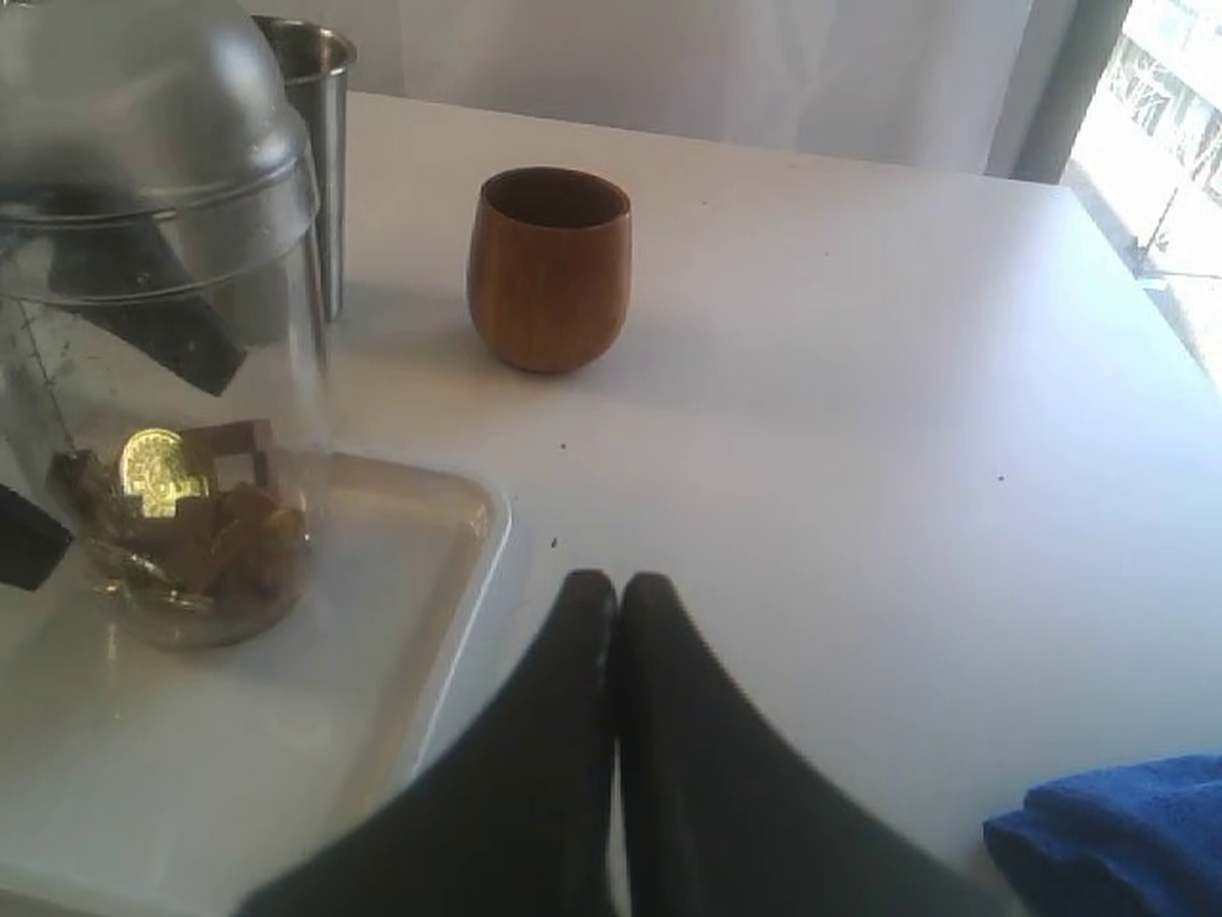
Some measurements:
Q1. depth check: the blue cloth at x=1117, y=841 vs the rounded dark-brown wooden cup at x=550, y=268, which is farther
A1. The rounded dark-brown wooden cup is more distant.

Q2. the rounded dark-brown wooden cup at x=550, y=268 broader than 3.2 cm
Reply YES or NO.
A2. YES.

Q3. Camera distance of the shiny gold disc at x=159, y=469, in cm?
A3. Approximately 26.3 cm.

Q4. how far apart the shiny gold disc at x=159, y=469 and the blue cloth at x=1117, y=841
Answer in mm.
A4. Around 271 mm, point to point.

